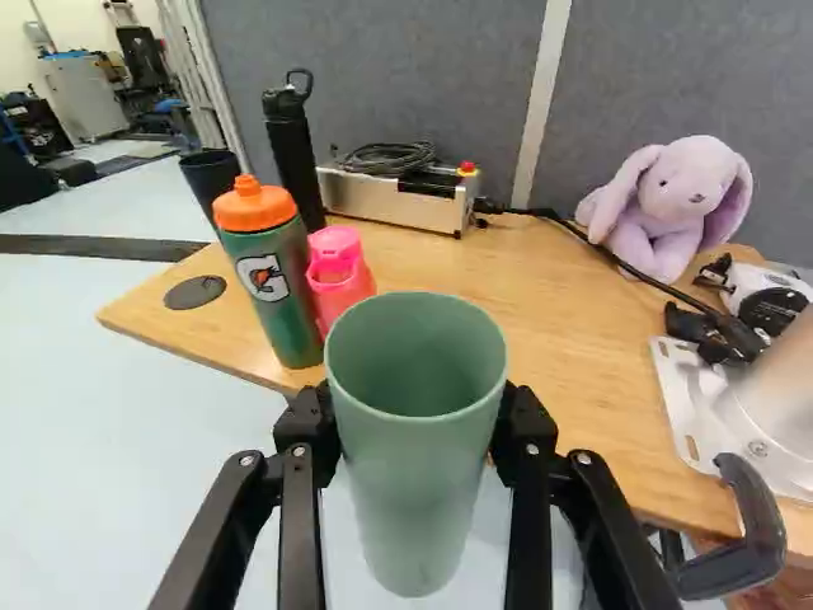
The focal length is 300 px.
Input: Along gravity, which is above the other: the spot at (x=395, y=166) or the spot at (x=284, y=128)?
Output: the spot at (x=284, y=128)
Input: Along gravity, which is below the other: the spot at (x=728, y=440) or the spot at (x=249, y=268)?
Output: the spot at (x=728, y=440)
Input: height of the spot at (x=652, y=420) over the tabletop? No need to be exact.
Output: 0 cm
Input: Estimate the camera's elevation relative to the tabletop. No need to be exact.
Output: 28 cm
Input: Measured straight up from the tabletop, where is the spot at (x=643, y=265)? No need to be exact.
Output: 3 cm
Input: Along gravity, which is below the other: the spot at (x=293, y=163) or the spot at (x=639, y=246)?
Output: the spot at (x=639, y=246)
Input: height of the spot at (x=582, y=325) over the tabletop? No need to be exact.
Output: 0 cm
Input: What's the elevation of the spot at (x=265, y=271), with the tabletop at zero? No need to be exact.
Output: 13 cm
